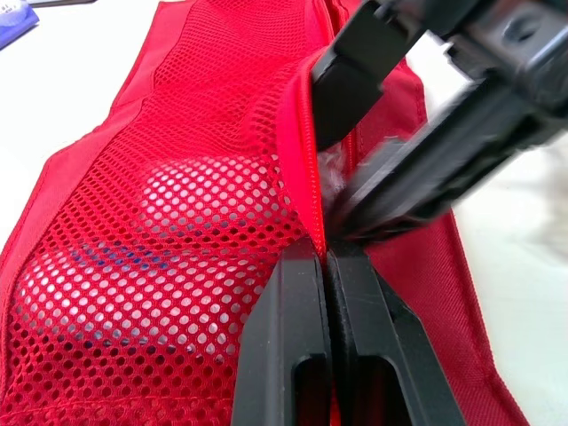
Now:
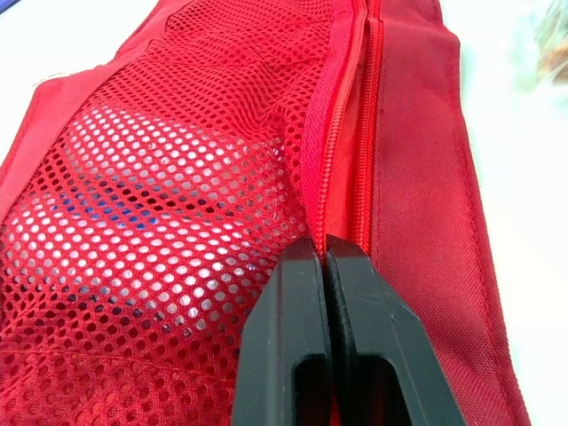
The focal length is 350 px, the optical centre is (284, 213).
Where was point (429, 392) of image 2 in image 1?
on the gripper
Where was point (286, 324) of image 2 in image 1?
on the gripper
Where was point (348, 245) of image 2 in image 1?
on the gripper
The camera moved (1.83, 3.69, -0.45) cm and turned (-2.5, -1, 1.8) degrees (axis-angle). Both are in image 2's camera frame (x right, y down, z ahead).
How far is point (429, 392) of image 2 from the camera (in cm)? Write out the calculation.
Same point in image 1: it moves with the camera, so can't triangulate
Depth ~ 5.2 cm
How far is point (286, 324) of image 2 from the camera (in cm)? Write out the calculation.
Same point in image 1: it moves with the camera, so can't triangulate
Depth ~ 6.1 cm
